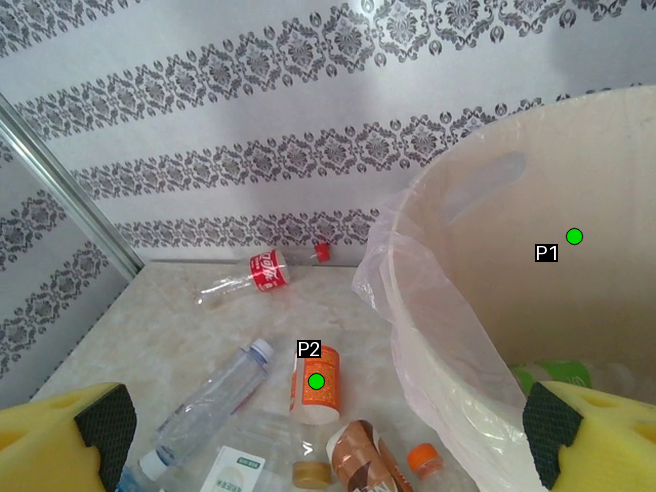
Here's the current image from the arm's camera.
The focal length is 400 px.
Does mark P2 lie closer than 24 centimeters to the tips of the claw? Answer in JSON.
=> {"value": false}
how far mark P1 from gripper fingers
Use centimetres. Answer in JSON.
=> {"value_cm": 32.4}
